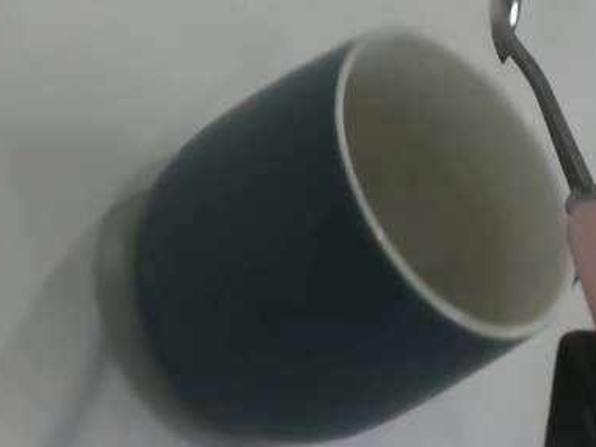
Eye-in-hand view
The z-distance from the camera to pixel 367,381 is 8.9 inches.
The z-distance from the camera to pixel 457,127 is 10.0 inches.
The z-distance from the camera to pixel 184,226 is 9.3 inches.
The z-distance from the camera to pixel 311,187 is 8.1 inches.
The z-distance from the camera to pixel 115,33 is 11.5 inches.
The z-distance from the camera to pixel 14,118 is 10.1 inches.
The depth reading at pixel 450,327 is 8.1 inches.
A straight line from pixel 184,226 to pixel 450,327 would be 2.8 inches long.
